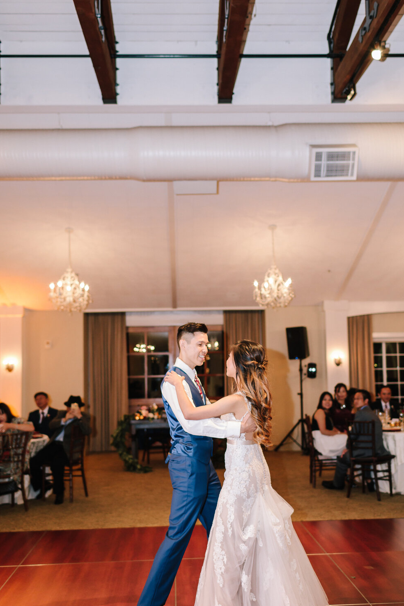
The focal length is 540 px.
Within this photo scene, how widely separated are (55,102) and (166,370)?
7.16 metres

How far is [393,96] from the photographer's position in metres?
5.05

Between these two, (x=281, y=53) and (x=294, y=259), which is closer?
(x=281, y=53)

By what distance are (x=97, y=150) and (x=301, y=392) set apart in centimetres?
674

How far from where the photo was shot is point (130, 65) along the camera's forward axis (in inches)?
197

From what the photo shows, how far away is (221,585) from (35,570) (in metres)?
1.96

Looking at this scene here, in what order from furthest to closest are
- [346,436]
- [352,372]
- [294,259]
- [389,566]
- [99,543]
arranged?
[352,372]
[294,259]
[346,436]
[99,543]
[389,566]

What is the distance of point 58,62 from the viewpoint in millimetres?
5026

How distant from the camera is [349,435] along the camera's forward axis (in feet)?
21.3

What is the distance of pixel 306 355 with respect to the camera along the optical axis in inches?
396

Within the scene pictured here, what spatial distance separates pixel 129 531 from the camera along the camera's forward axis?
5120mm

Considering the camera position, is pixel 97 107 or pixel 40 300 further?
pixel 40 300

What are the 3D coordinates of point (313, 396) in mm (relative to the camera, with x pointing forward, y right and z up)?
(10838, 2278, -1907)

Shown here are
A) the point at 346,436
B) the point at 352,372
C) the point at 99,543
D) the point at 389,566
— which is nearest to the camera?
the point at 389,566

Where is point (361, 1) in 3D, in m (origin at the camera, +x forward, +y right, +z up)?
(4.63, 1.38, 2.59)

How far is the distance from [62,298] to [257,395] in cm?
504

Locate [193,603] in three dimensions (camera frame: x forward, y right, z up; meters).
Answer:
(3.47, -0.05, -1.97)

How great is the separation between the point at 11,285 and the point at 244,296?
14.0ft

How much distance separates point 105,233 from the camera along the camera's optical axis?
804 cm

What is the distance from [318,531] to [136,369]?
687 centimetres

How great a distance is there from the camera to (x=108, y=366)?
1102cm

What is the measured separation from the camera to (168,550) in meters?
2.88

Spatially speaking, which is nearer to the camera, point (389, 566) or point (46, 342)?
point (389, 566)
